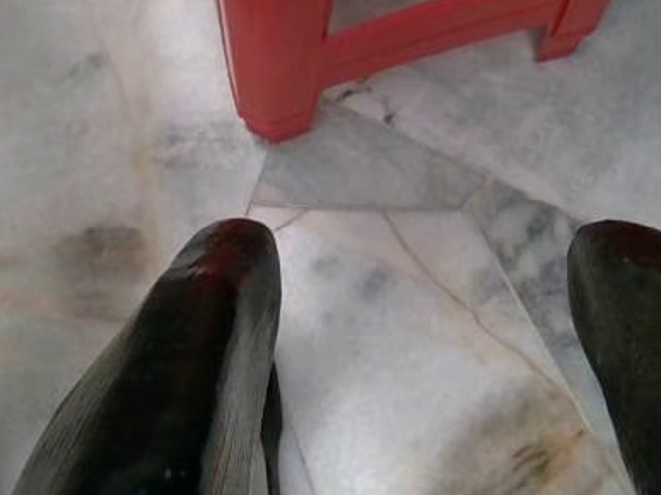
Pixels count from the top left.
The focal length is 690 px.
Question: Could you estimate how far the spot at pixel <166, 190> is from the camera?
Answer: 67.3 centimeters

Question: Can you estimate how far the spot at pixel <443, 318> is from the spot at pixel <607, 157>?
Answer: 22.8 centimeters

Question: In this picture, how far from the camera is the spot at pixel <607, 157>?
Answer: 67.7 centimeters

Question: Distance of the spot at pixel <123, 292> from the lens?
Answer: 66.8 centimeters

Question: Between the spot at pixel <212, 70> and the spot at pixel <204, 178>, what's the distance?
Answer: 11.0 centimeters

Question: Distance of the spot at pixel <443, 318> from the lens?
Answer: 66.9 centimeters

Question: For this image, determine the depth of the spot at pixel <5, 52>.
Answer: 68.2 centimeters

